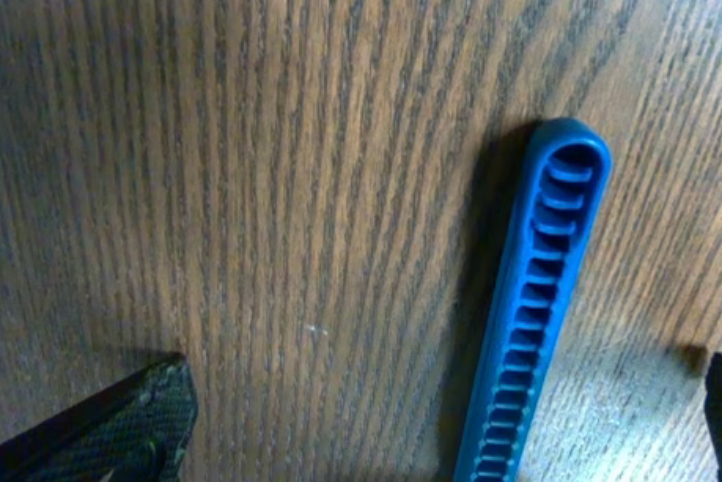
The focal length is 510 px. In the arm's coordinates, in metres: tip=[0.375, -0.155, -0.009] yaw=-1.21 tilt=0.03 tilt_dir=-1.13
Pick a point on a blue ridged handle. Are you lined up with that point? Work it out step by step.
Blue ridged handle: pixel (537, 293)
Going straight down, the gripper lands at: (436, 372)
Gap right in the picture ≈ 0.015 m
Gap up in the picture ≈ 0.024 m
Picture right, in the arm's axes = (cos(yaw), sin(yaw)) = (cos(-1.21), sin(-1.21)) = (0.353, -0.936)
Picture up, in the arm's axes = (-sin(yaw), cos(yaw)) = (0.936, 0.353)
Move = gap right * picture right + gap up * picture up = 0.015 * (0.353, -0.936) + 0.024 * (0.936, 0.353) = (0.028, -0.006) m
Target = tip + move = (0.375, -0.155) + (0.028, -0.006) = (0.403, -0.161) m
Distance to move = sqrt(0.028^2 + (-0.006)^2) = 0.029 m
Lined up (within 0.02 m)? 0.029 >= 0.02, so no
